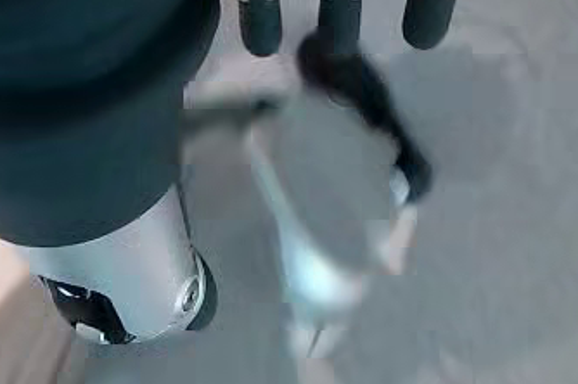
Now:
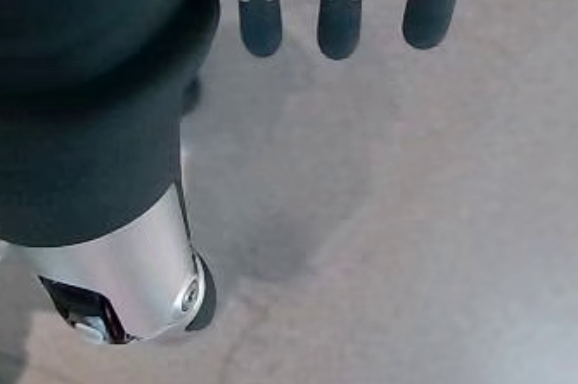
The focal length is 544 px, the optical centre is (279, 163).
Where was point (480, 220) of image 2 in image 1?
out of view
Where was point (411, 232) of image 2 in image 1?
out of view
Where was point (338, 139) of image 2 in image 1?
[577, 251]
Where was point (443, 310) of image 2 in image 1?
out of view
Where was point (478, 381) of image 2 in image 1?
out of view
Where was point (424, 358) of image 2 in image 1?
out of view
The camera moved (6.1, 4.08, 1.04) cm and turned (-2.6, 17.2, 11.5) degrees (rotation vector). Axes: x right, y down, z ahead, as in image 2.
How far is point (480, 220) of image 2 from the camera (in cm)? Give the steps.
Same point in image 1: out of view, so can't triangulate
Depth by eye ≈ 56.9 cm
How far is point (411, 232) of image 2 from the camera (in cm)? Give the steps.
Same point in image 1: out of view, so can't triangulate
Depth by eye ≈ 56.7 cm
